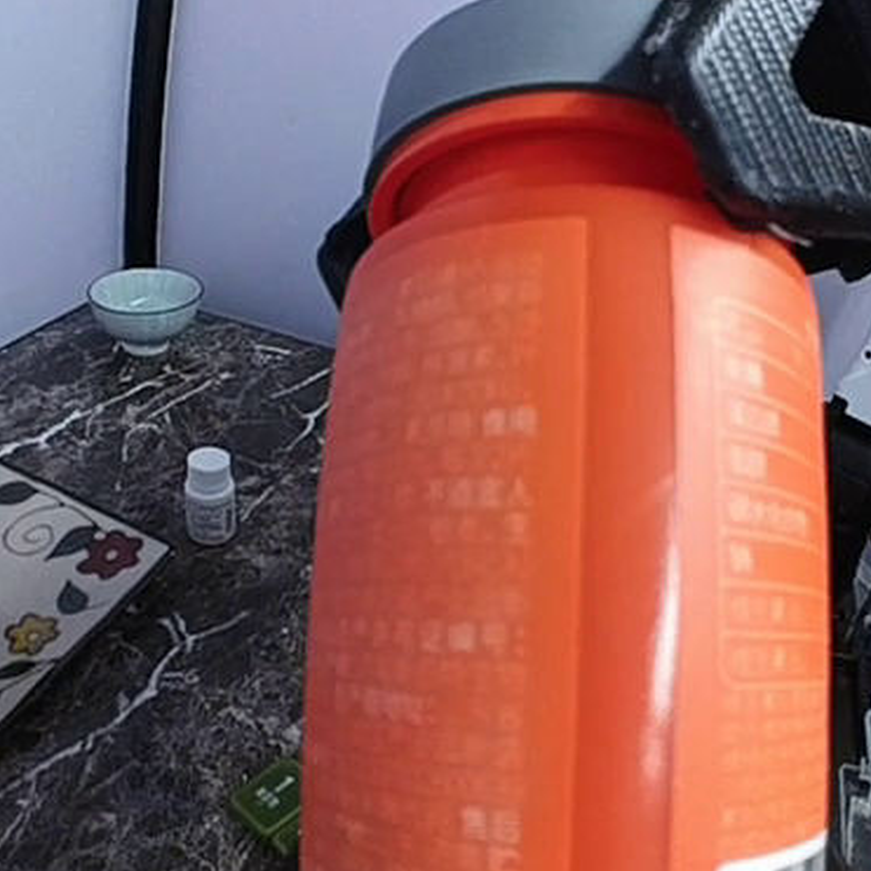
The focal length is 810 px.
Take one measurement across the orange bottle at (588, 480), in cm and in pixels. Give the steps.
Physical span ≈ 4.9 cm
Edge pixels: (322, 476), (824, 485)
Apparent span = √((824 - 322)² + (485 - 476)²) = 502 px
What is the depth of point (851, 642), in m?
0.530
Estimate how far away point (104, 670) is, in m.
0.391
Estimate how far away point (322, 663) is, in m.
0.071
